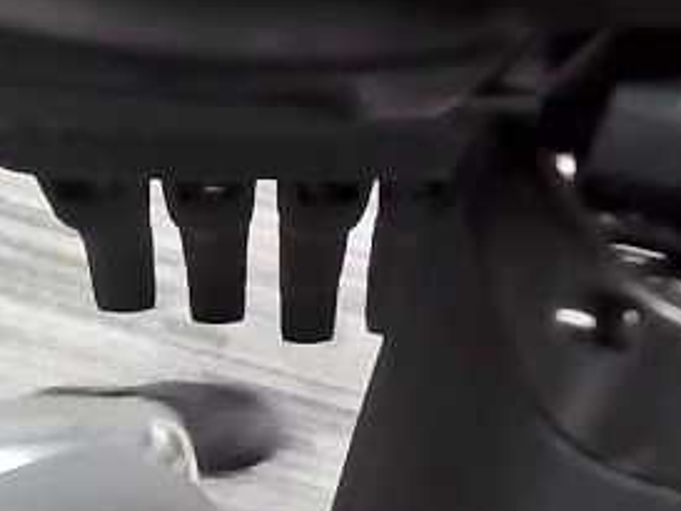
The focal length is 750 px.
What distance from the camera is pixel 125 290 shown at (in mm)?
158

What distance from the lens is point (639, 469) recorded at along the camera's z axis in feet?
0.16

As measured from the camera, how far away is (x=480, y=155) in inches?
2.59

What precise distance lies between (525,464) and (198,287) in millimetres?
107

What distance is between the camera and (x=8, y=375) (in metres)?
0.58

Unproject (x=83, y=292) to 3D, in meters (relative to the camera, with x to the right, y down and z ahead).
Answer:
(-0.218, 0.032, 0.617)

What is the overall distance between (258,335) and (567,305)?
618mm

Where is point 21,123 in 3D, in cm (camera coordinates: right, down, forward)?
(-3.0, -1.2, 7.0)

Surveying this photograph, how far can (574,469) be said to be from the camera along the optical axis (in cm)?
5.0

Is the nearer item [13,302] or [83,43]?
[83,43]

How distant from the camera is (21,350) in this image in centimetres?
58.5

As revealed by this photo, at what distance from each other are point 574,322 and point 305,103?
27 mm

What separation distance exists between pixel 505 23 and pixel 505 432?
28 mm

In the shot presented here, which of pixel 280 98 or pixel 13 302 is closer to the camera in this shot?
pixel 280 98

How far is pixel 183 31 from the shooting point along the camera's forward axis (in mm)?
53

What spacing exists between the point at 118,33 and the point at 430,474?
0.136 feet

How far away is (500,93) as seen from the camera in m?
0.06

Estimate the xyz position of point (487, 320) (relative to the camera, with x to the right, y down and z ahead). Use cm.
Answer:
(1.1, 0.5, 5.6)

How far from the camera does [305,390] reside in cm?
65.6
